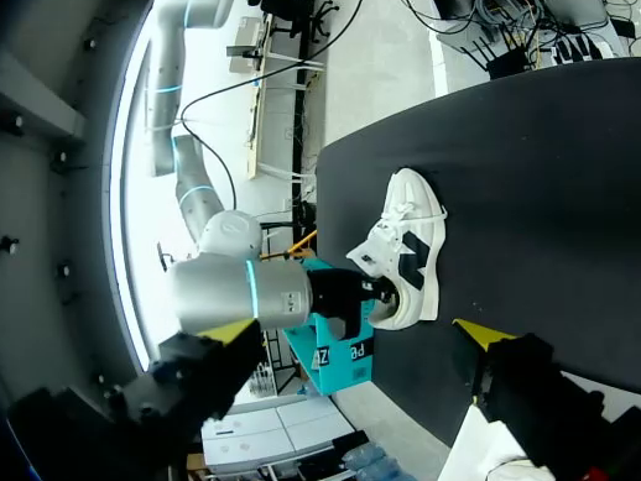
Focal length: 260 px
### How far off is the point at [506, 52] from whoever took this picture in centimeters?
64.3 centimetres

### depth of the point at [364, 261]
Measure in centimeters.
45.1 centimetres

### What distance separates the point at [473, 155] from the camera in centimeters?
33.2 centimetres

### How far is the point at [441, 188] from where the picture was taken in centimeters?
40.5 centimetres

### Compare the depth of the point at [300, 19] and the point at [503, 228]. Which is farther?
The point at [300, 19]

